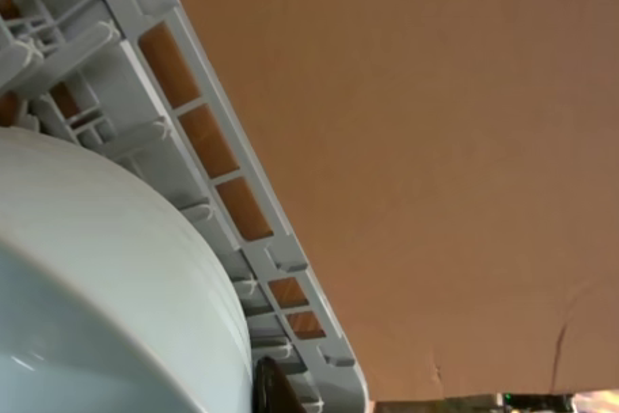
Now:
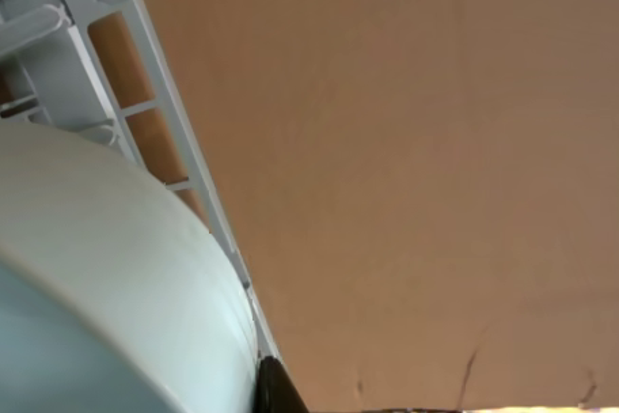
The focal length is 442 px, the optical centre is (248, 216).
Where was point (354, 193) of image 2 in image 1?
[412, 171]
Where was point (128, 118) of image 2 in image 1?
[180, 117]
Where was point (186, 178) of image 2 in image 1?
[238, 167]
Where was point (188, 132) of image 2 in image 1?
[235, 124]
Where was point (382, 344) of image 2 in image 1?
[458, 326]
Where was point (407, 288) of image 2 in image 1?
[479, 265]
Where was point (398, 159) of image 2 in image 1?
[454, 131]
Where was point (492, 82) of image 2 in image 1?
[548, 37]
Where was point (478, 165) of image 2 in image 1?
[543, 127]
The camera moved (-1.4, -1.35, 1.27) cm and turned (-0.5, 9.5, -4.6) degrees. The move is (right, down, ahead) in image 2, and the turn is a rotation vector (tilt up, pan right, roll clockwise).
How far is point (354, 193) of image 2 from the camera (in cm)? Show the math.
Match in image 1: (412, 171)
Lens distortion: small
Corrected for the turn = (412, 171) rotated by (0.5, -9.5, 4.6) degrees = (336, 179)
Disparity in x = 336 − 354 = -18 px
Pixels from centre = 336 − 248 = 88 px
Depth = (focal length × move right − pixels from centre × move ahead) ÷ disparity = (442 × (-1.4) − 88 × 1.27) ÷ (-18) = (-618.8 − 111.76) ÷ (-18) = -730.56 ÷ (-18) = 40.6 cm
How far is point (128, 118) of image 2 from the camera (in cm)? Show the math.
Match in image 1: (180, 117)
Lens distortion: small
Corrected for the turn = (180, 117) rotated by (0.5, -9.5, 4.6) degrees = (111, 101)
Disparity in x = 111 − 128 = -17 px
Pixels from centre = 111 − 248 = -137 px
Depth = (focal length × move right − pixels from centre × move ahead) ÷ disparity = (442 × (-1.4) − (-137) × 1.27) ÷ (-17) = (-618.8 − (-173.99)) ÷ (-17) = -444.81 ÷ (-17) = 26.2 cm
